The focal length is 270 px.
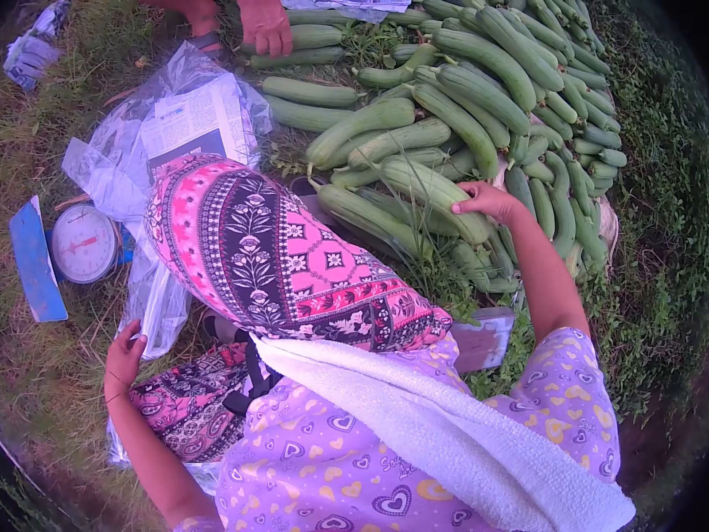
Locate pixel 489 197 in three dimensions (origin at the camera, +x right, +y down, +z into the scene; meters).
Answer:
(0.241, -0.120, 0.428)

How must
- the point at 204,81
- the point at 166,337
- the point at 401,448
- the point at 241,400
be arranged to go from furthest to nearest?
1. the point at 166,337
2. the point at 204,81
3. the point at 241,400
4. the point at 401,448

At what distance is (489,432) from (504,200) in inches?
15.93

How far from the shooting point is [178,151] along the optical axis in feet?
1.581

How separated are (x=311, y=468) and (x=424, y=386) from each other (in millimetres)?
101

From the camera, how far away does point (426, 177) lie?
452 millimetres

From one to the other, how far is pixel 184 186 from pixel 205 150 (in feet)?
1.371

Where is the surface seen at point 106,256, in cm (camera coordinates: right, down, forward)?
(-66.8, -2.7, 50.7)

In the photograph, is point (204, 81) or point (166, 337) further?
point (166, 337)

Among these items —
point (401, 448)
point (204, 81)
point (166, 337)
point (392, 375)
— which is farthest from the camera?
point (166, 337)

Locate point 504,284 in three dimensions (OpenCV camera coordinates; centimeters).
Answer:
(42.5, 5.2, 68.4)

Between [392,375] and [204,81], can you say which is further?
[204,81]

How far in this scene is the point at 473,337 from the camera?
591mm

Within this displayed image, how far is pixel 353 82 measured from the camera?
52.0 cm

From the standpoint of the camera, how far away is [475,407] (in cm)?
14.7

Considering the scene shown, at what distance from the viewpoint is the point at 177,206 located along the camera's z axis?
0.585 feet

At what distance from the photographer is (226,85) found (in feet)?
1.503

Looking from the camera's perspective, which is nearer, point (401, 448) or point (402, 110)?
point (401, 448)

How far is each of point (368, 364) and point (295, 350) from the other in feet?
0.292

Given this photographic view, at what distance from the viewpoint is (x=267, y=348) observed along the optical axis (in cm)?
27.9

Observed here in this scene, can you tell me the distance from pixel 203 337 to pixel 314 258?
1.910 feet

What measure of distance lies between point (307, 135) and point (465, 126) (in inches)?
13.40

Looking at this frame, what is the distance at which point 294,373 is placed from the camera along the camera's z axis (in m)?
0.234
